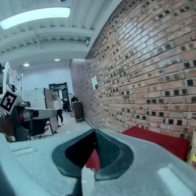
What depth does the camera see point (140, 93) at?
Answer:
64.4 cm
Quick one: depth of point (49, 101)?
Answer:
228.8 cm
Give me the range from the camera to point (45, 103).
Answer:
193.7 cm
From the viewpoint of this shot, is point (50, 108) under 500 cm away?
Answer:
yes
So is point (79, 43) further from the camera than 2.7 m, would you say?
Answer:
no
